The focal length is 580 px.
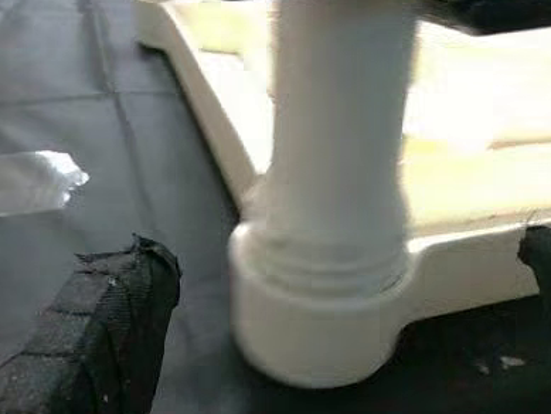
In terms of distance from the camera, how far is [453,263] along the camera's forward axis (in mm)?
179

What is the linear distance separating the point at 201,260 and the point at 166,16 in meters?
0.250

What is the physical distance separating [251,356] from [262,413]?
0.020m

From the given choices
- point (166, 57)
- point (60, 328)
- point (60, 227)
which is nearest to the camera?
point (60, 328)

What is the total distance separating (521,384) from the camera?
188mm

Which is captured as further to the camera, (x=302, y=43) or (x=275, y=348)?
(x=275, y=348)

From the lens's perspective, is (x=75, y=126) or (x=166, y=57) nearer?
(x=75, y=126)

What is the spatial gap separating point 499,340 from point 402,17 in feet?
0.418

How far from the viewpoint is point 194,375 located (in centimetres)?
18.4

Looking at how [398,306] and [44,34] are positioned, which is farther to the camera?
[44,34]

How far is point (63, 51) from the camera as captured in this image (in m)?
0.433

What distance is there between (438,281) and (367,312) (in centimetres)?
3.3

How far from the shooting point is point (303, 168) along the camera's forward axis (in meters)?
0.150

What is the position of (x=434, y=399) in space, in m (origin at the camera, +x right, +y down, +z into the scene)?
(0.051, 0.062, 0.182)

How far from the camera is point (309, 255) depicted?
15.9cm

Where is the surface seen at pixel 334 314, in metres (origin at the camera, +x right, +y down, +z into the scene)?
(0.017, 0.030, 0.163)

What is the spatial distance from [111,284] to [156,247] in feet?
0.051

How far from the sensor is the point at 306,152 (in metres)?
0.147

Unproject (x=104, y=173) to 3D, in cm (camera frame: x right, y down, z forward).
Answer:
(-8.4, -1.6, 28.9)

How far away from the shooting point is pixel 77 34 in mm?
470

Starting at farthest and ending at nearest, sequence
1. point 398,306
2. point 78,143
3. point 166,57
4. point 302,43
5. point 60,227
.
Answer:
point 166,57, point 78,143, point 60,227, point 398,306, point 302,43

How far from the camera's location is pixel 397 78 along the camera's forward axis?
0.136m

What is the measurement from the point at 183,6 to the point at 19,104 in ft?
0.472
